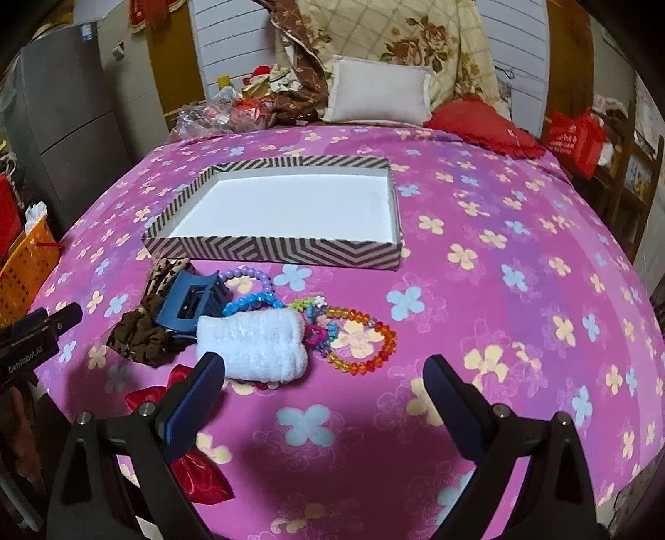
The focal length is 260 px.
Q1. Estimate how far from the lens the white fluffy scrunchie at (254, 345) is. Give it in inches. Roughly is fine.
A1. approx. 6 in

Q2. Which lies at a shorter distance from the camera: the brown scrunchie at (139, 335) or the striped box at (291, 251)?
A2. the brown scrunchie

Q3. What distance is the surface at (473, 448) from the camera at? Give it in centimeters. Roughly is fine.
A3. approx. 6 cm

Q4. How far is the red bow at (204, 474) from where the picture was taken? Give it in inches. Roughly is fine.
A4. approx. 5 in

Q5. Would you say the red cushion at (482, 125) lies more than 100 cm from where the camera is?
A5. no

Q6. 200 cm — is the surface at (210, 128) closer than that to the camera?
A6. yes

